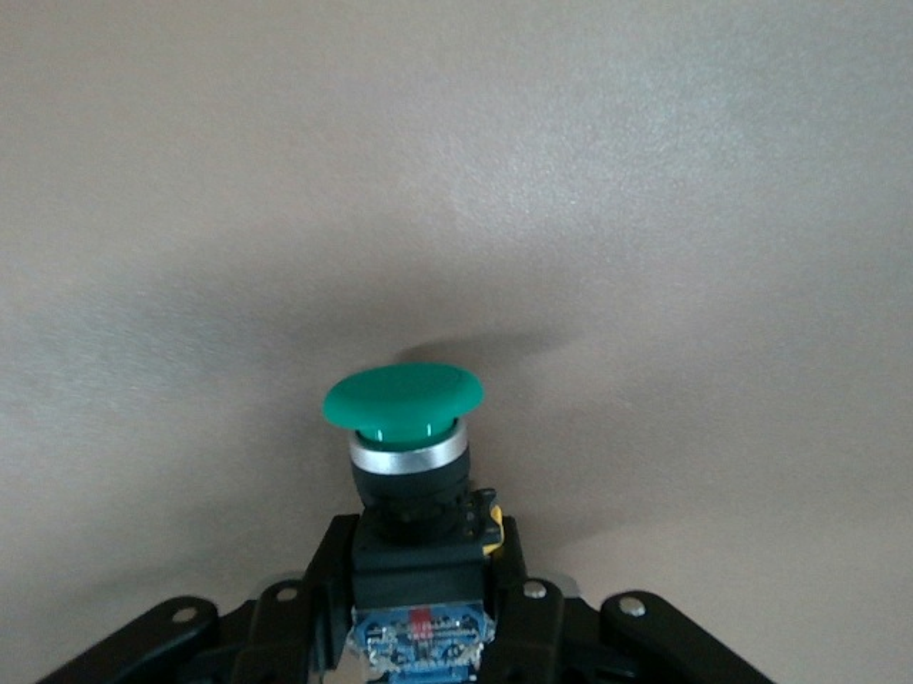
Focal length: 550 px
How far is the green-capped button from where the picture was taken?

The green-capped button sits about 5.2 inches away.

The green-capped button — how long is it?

I make the green-capped button about 1.5 inches.

